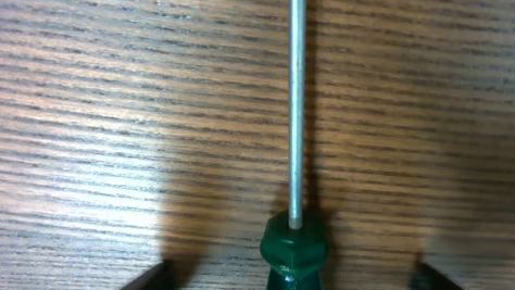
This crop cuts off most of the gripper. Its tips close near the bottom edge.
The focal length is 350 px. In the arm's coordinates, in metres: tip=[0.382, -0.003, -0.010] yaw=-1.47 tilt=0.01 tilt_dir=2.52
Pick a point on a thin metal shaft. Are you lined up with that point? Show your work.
Thin metal shaft: at (297, 2)
Spot straight below the gripper: (293, 279)
Offset right in the image: about 0.001 m
Offset up in the image: about 0.068 m
Image right, in the arm's axes = (cos(yaw), sin(yaw)) = (cos(-1.47), sin(-1.47)) = (0.101, -0.995)
Image up, in the arm's axes = (-sin(yaw), cos(yaw)) = (0.995, 0.101)
Move = offset right * image right + offset up * image up = 0.001 * (0.101, -0.995) + 0.068 * (0.995, 0.101) = (0.068, 0.006) m
Target = tip + move = (0.382, -0.003) + (0.068, 0.006) = (0.450, 0.003) m
Length of the move = sqrt(0.068^2 + 0.006^2) = 0.068 m
Lined up (within 0.02 m)? 0.068 >= 0.02, so no
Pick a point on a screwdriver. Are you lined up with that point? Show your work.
Screwdriver: at (293, 248)
Spot straight below the gripper: (293, 279)
Offset right in the image: about 0.000 m
Offset up in the image: about 0.021 m
Image right, in the arm's axes = (cos(yaw), sin(yaw)) = (cos(-1.47), sin(-1.47)) = (0.101, -0.995)
Image up, in the arm's axes = (-sin(yaw), cos(yaw)) = (0.995, 0.101)
Move = offset right * image right + offset up * image up = 0.000 * (0.101, -0.995) + 0.021 * (0.995, 0.101) = (0.021, 0.002) m
Target = tip + move = (0.382, -0.003) + (0.021, 0.002) = (0.403, -0.001) m
Length of the move = sqrt(0.021^2 + 0.002^2) = 0.021 m
Lined up (within 0.02 m)? 0.021 >= 0.02, so no
